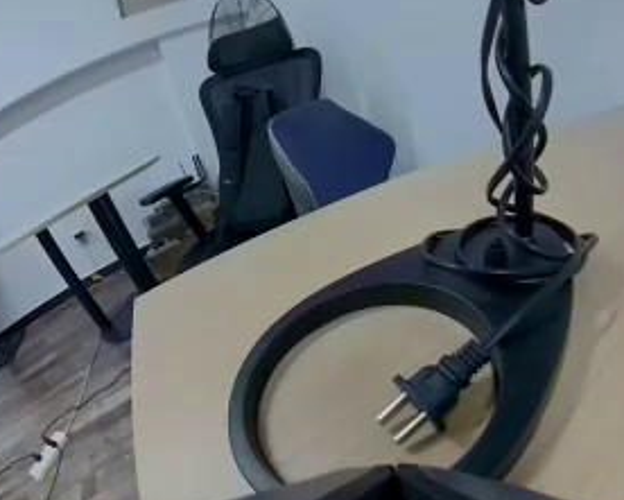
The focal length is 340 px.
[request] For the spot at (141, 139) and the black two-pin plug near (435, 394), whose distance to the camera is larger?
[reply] The spot at (141, 139) is more distant.
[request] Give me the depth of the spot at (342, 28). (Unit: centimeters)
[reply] Its depth is about 153.9 cm.
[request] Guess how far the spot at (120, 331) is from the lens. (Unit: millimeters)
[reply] Roughly 1805 mm.
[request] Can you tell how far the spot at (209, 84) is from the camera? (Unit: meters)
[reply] Roughly 1.382 m.
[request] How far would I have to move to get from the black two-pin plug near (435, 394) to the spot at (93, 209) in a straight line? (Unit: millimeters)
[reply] ~1825 mm
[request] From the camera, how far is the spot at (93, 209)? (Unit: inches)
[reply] 62.0 in.
